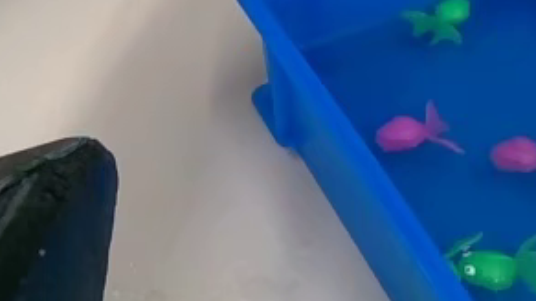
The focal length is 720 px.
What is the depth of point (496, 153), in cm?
34.9
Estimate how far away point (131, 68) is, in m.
0.424
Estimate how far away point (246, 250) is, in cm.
34.3
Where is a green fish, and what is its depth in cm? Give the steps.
Position in the image: (454, 11)
Endpoints: (406, 20), (467, 20)
Span in pixels = 467 - 406 = 61 px
Real span ≈ 3.4 cm
Depth = focal length · real span / span in pixels = 720 · 3.4 / 61 = 40.1 cm
